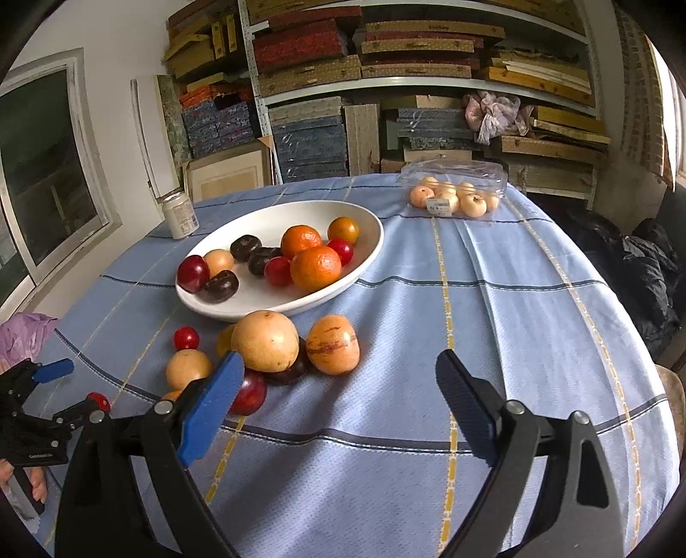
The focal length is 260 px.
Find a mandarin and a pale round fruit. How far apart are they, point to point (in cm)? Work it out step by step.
Mandarin: pixel (315, 268), depth ≈ 23.2 cm
Pale round fruit: pixel (265, 338), depth ≈ 15.8 cm
Difference across the image ≈ 5.3 cm
Depth difference = 23.2 - 15.8 = 7.4 cm
Total distance = √(difference across the image² + depth difference²) = √(5.3² + 7.4²) = 9.1 cm
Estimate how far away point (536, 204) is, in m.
1.029
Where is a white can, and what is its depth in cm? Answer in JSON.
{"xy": [177, 208], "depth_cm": 43.6}
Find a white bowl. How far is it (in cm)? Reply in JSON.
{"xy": [268, 223], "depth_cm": 39.4}
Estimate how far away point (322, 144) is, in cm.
124.3
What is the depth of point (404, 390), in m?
0.171
